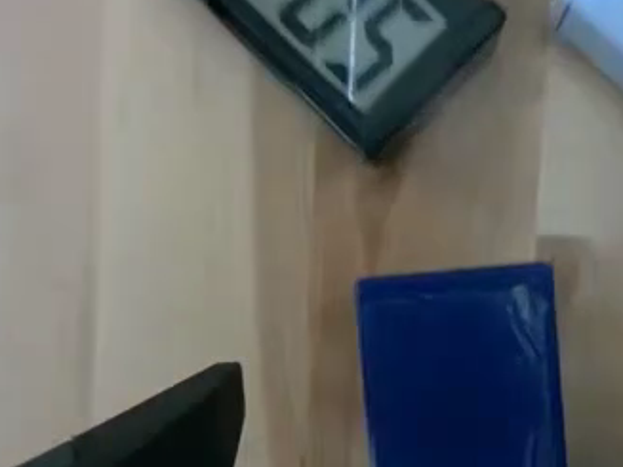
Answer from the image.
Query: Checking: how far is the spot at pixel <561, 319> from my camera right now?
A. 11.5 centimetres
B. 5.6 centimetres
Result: A
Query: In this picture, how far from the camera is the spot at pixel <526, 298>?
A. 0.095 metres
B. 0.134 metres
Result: A
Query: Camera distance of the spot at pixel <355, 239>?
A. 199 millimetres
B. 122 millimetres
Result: B
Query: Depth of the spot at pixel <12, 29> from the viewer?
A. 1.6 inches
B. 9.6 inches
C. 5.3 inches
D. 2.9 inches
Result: C
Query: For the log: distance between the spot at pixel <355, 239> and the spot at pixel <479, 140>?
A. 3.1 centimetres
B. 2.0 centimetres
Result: A
